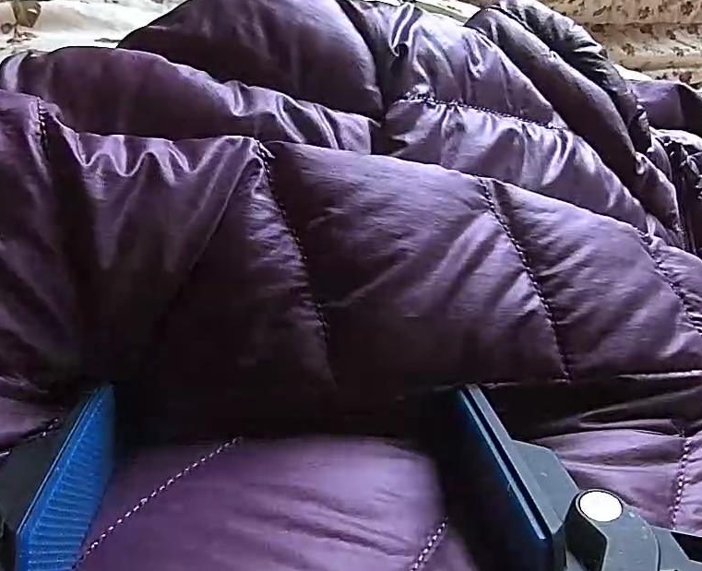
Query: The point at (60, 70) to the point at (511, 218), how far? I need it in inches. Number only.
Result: 4.4
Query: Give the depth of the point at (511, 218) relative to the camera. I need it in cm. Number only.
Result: 12.6
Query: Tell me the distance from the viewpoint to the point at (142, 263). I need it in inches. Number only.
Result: 3.8
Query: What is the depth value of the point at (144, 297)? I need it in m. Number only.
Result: 0.098
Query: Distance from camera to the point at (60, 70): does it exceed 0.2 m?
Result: no
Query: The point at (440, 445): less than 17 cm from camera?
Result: yes
